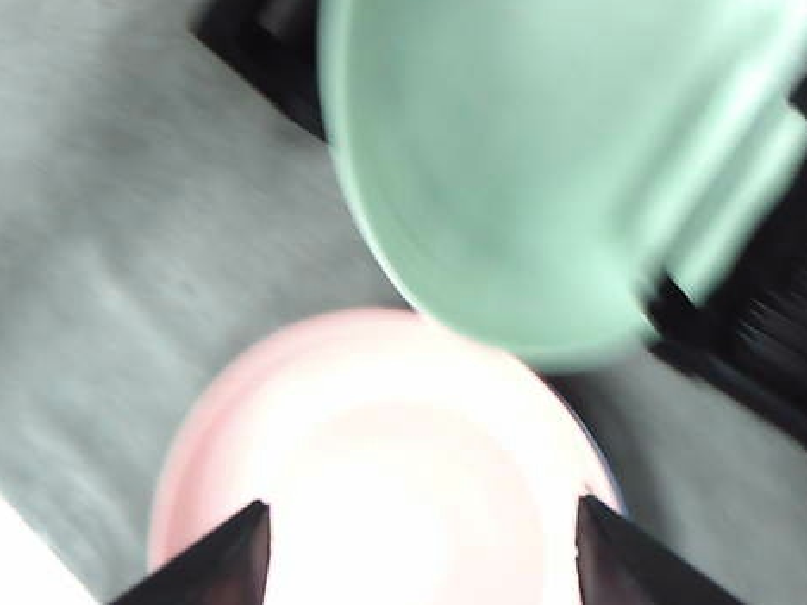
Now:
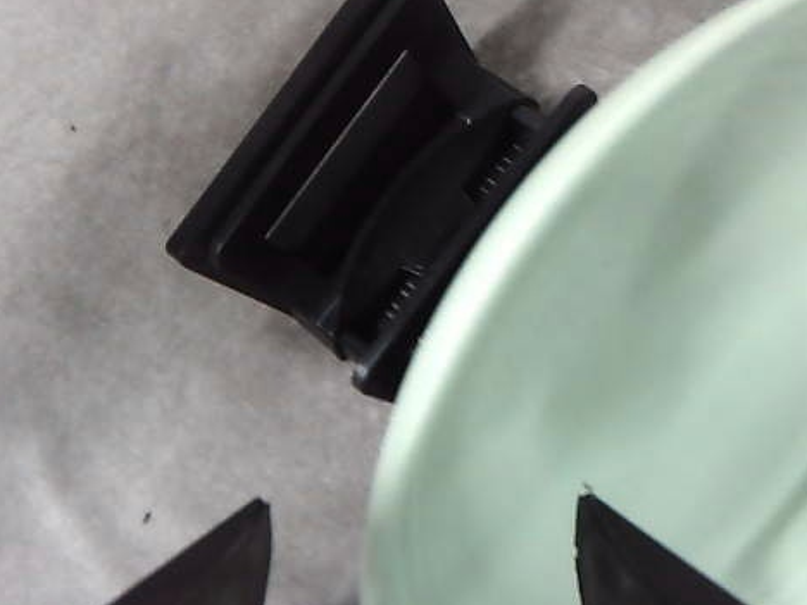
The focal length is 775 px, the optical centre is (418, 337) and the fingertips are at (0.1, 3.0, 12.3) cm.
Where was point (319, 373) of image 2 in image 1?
[310, 159]
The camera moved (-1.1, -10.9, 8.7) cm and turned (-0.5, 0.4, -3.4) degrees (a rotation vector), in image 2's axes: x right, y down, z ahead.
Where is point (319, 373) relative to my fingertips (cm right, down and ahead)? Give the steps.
In image 1: (310, 159)
Lens distortion: small
Corrected for the turn = (310, 159) rotated by (0.5, -0.4, 3.4) degrees = (315, 145)
Parallax in y = 145 - 373 = -228 px
Pixels from centre = 145 - 337 = -192 px
Depth = (focal length * move down - pixels from centre * move ahead) / parallax = (775 * (-10.9) - (-192) * 8.7) / (-228) = (-8447.5 - (-1670.4)) / (-228) = -6777.1 / (-228) = 29.7 cm
Right of the camera = (x - centre x) * depth / focal length = (319 - 418) * 29.7 / 775 = -3.8 cm
Down from the camera = (y - centre y) * depth / focal length = (373 - 337) * 29.7 / 775 = 1.4 cm
Offset = (right, down, depth) - fingertips = (-3.8, 1.4, 29.7) - (0.1, 3.0, 12.3) = (-3.9, -1.6, 17.4) cm
Between the fingers? no
